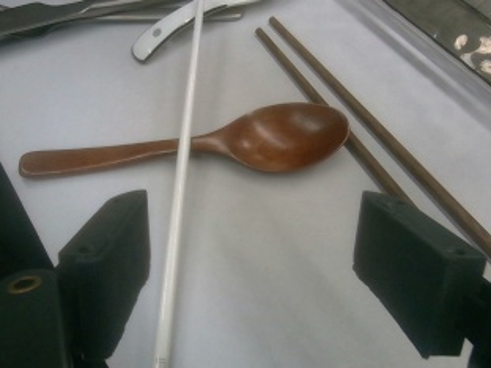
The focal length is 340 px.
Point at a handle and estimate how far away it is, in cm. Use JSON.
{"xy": [60, 161], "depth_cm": 19.3}
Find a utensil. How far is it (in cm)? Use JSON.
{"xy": [285, 136], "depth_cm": 17.9}
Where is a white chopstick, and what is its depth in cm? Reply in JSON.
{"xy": [167, 307], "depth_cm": 16.9}
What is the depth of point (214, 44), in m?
0.226
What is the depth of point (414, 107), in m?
0.205
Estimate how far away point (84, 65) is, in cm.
22.3
